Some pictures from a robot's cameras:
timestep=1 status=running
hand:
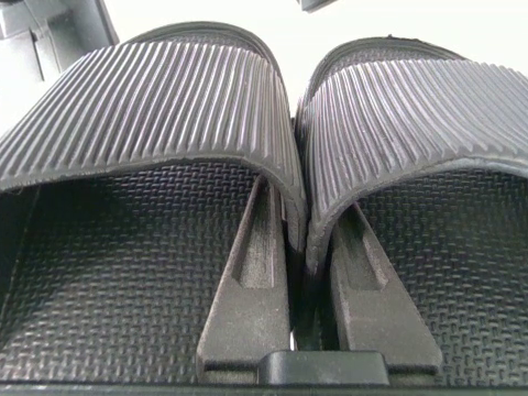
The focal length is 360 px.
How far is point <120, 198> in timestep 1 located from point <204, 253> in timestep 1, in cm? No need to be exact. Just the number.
3
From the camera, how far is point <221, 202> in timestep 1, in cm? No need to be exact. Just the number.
11
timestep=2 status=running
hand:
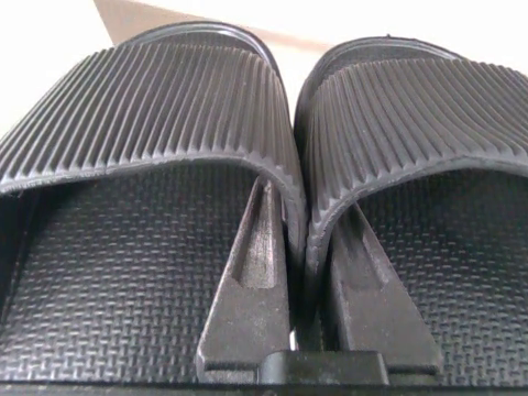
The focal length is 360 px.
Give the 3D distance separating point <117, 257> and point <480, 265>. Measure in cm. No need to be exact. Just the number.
13
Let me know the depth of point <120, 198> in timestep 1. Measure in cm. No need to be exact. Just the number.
12
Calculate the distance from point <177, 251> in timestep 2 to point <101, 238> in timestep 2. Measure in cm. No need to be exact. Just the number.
3
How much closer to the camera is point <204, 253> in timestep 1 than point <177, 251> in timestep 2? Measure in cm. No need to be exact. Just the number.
3
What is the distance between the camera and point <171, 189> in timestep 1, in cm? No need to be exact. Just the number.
12
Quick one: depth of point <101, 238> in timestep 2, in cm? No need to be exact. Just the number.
14
